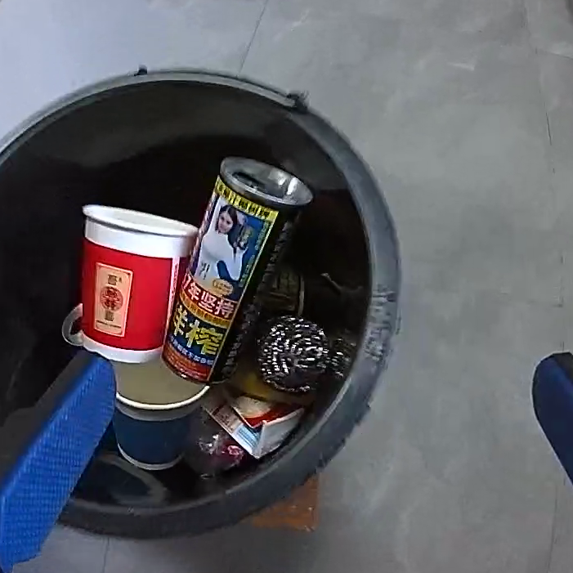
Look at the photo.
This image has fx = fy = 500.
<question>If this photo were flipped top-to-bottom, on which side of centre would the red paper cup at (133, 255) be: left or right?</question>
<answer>left</answer>
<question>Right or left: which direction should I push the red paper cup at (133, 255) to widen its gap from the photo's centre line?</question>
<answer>left</answer>
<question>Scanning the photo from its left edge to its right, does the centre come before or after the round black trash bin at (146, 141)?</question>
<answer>after</answer>
